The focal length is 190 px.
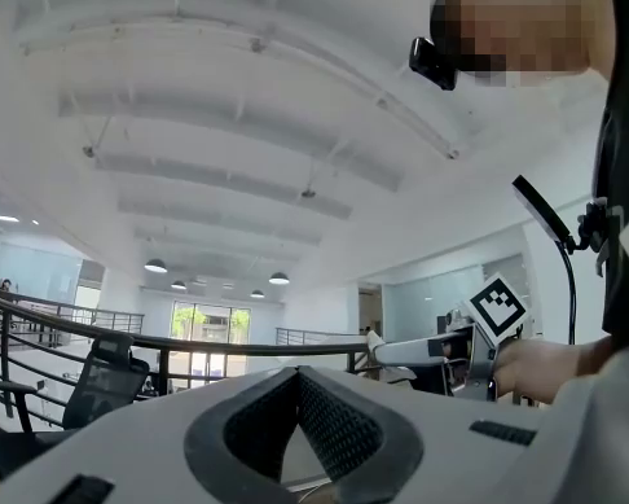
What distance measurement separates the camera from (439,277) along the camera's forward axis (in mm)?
4567

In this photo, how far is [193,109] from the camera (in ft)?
6.988

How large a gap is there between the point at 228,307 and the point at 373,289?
5.004 m

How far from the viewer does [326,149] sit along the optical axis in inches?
115.74

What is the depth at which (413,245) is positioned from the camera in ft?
10.527

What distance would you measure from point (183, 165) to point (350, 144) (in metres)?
3.051

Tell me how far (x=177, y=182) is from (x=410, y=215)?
14.993 feet

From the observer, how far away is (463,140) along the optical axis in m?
2.244

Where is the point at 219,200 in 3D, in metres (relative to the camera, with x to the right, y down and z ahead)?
(-2.193, -1.245, 4.230)

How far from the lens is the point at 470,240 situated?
2381 millimetres

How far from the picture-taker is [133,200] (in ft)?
12.342

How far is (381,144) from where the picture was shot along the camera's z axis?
2.815 metres

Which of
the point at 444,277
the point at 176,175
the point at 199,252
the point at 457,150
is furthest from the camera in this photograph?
the point at 199,252

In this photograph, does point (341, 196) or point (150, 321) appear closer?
point (341, 196)

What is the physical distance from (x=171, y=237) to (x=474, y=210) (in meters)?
7.137

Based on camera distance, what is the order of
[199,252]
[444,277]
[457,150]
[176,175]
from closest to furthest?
[457,150]
[176,175]
[444,277]
[199,252]

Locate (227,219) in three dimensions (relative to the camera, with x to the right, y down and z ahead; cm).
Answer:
(-228.9, -88.7, 487.2)

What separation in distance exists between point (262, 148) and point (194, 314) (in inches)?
234.09

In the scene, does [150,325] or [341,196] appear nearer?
[341,196]

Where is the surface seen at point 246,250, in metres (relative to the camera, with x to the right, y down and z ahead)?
(-2.182, -0.061, 6.081)

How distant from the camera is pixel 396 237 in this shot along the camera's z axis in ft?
11.643

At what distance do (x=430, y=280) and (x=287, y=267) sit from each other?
472.8 cm
